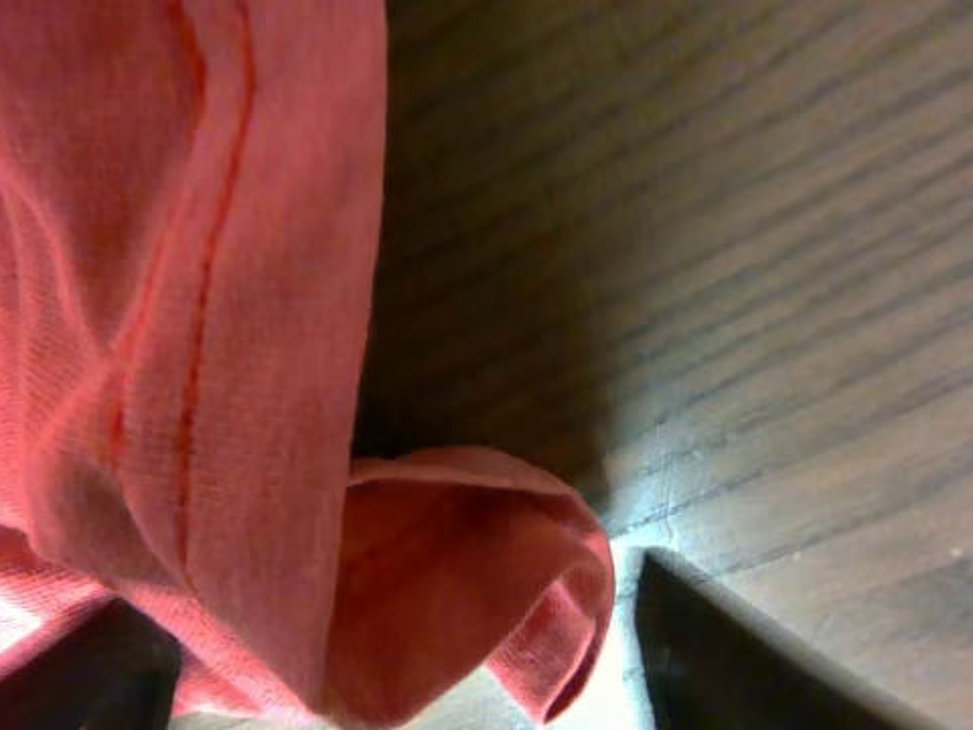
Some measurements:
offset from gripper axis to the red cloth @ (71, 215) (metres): left by 0.034; up by 0.057
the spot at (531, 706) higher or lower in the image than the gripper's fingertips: lower
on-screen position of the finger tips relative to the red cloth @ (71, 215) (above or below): below
